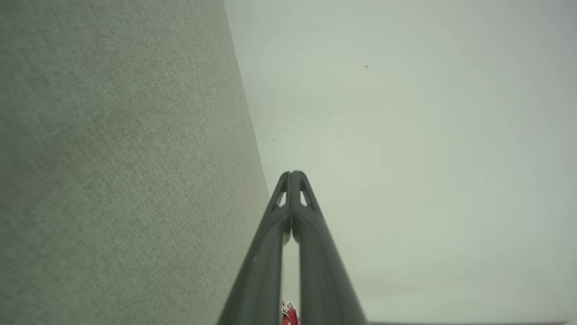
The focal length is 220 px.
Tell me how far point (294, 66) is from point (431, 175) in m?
0.456

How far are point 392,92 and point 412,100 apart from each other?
0.050 m

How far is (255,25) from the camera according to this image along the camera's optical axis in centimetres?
46.1

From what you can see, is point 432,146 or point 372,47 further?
point 432,146

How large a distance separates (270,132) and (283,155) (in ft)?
0.231

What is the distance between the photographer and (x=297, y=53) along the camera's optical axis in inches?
19.24

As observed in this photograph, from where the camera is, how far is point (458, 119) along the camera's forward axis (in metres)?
0.503

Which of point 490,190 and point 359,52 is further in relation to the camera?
point 490,190

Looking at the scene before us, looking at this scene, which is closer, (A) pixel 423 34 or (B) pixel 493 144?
(A) pixel 423 34

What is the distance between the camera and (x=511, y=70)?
43.7 cm

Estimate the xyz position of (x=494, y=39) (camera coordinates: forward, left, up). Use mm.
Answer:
(421, -420, 269)

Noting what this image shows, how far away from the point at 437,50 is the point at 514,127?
271mm

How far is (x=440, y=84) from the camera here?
0.475 meters

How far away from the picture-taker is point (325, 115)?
54.9cm

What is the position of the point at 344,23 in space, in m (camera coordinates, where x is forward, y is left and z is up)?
(0.453, -0.116, 0.312)

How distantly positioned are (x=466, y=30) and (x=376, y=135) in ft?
0.890

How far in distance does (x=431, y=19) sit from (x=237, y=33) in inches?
16.00

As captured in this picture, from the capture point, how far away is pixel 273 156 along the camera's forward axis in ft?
2.027

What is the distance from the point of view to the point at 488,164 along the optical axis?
21.28 inches

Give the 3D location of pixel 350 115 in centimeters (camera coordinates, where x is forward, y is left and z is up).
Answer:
(53.7, -15.1, 13.8)

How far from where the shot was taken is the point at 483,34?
0.420 m
